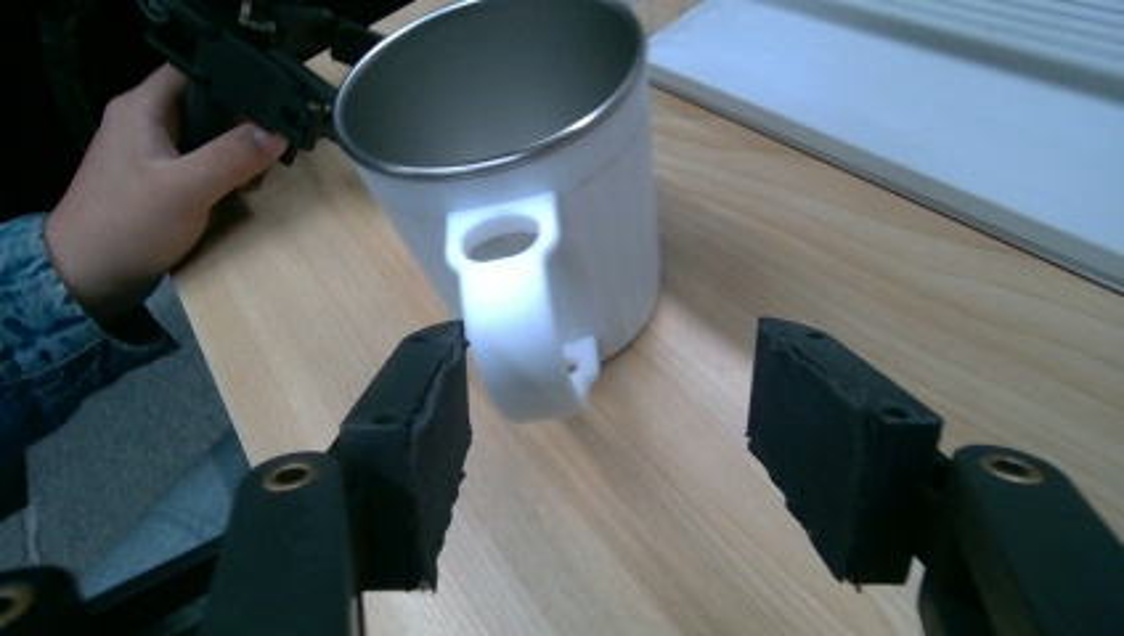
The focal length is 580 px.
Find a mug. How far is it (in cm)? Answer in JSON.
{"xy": [494, 125], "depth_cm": 20.0}
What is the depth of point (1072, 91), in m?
0.221
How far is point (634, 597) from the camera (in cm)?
16.3
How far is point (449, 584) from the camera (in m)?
0.175
